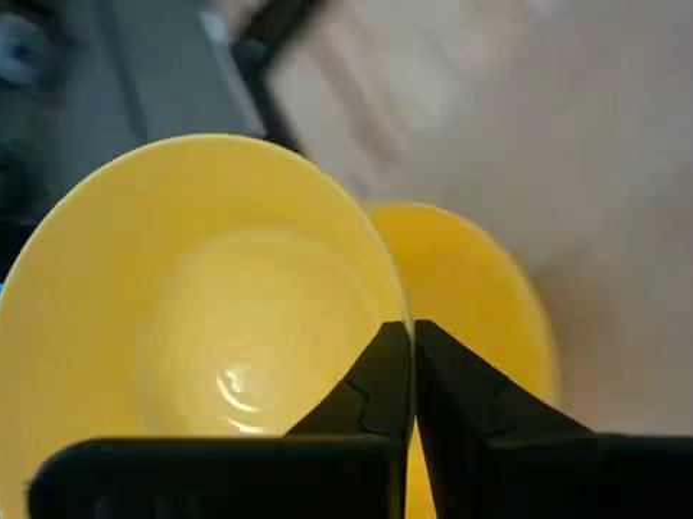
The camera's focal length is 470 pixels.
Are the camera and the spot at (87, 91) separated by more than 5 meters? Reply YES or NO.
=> NO
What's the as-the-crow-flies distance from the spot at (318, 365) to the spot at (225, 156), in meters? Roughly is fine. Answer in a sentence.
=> Taking depth into account, the spot at (318, 365) and the spot at (225, 156) are 0.07 meters apart.
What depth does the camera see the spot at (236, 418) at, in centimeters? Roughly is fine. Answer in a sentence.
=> The distance between the lens and the spot at (236, 418) is 15 centimeters.
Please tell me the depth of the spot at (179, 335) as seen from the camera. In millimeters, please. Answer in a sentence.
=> In camera coordinates, the spot at (179, 335) has a depth of 158 millimeters.
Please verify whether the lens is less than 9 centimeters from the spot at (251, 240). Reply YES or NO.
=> NO
